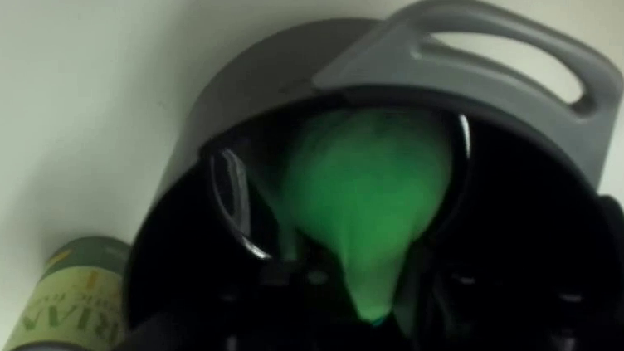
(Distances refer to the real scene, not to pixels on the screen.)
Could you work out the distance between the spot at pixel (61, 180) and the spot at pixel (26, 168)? 1.3 centimetres.
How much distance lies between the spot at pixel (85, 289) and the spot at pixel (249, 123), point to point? 10.8 centimetres.
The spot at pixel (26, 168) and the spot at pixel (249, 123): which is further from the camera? The spot at pixel (26, 168).
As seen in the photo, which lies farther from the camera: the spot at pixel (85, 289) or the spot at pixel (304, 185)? The spot at pixel (85, 289).
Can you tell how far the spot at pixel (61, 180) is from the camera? 20.7 centimetres.
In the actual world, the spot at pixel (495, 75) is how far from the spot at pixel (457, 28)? 1.2 centimetres.
